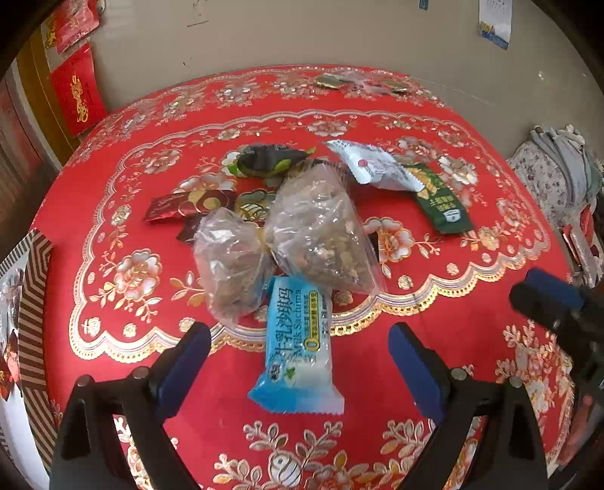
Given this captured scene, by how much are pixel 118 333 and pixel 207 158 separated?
7.50 inches

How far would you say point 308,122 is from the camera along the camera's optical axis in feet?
0.835

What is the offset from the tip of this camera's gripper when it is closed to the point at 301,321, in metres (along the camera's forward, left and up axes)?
(-0.011, -0.002, 0.002)

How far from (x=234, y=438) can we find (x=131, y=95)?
71.7cm

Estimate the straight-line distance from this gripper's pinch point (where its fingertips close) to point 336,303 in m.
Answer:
0.029

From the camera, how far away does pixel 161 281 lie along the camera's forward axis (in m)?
0.148

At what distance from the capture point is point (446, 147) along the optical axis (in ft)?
0.807

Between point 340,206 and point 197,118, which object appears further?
point 197,118

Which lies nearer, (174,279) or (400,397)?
(400,397)

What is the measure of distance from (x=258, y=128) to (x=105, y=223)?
0.679 ft

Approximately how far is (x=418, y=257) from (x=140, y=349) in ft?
0.705

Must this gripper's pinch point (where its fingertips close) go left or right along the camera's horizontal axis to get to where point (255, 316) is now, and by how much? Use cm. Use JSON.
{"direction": "left", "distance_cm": 2.7}

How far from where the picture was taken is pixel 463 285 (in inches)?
5.90

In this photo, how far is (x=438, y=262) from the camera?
160mm

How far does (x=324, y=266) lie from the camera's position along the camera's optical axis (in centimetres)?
11.9

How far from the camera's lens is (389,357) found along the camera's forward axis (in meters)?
0.127

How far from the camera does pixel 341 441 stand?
0.102 meters

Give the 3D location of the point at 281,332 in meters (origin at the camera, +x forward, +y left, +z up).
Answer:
(0.114, 0.009, -0.037)

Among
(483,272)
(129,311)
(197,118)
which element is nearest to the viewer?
(129,311)

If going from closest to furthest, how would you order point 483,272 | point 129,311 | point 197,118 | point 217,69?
point 129,311 → point 483,272 → point 197,118 → point 217,69

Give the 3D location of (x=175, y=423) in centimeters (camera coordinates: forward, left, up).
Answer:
(10.2, 7.7, -10.2)

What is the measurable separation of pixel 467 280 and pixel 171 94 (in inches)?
23.07

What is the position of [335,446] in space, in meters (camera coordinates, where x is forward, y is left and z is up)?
(0.101, -0.021, -0.108)

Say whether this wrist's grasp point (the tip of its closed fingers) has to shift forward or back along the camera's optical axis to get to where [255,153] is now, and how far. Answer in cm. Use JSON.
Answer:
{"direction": "forward", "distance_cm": 1.9}

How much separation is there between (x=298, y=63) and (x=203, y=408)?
2.149 feet

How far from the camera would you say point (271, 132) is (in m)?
0.240

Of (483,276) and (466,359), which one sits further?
(483,276)
